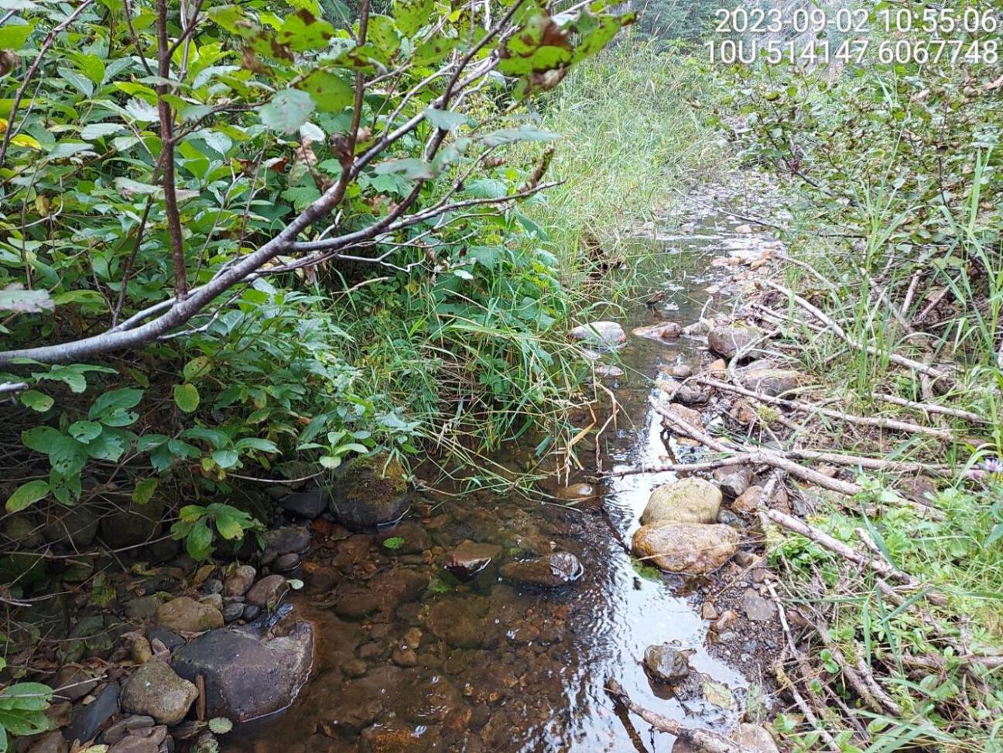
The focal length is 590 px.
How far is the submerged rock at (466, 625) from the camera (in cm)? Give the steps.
Edges: (425, 624), (497, 624)
Actual size ~ 20.8 cm
Size in the image = 497 - 425 = 72 px
Distance = focal length * actual size / size in the image = 590 * 20.8 / 72 = 170.4 cm
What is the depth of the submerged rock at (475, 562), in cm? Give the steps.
Edges: (458, 578), (498, 545)
Actual size ~ 16.9 cm
Size in the image = sqrt((498 - 458)**2 + (578 - 545)**2) = 52 px
Distance = focal length * actual size / size in the image = 590 * 16.9 / 52 = 191.8 cm
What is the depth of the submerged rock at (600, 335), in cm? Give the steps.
Edges: (568, 334), (626, 334)
Actual size ~ 30.7 cm
Size in the image = 626 - 568 = 58 px
Distance = focal length * actual size / size in the image = 590 * 30.7 / 58 = 312.3 cm
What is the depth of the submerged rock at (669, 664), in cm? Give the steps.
Edges: (643, 664), (689, 664)
Actual size ~ 12.1 cm
Size in the image = 689 - 643 = 46 px
Distance = focal length * actual size / size in the image = 590 * 12.1 / 46 = 155.2 cm
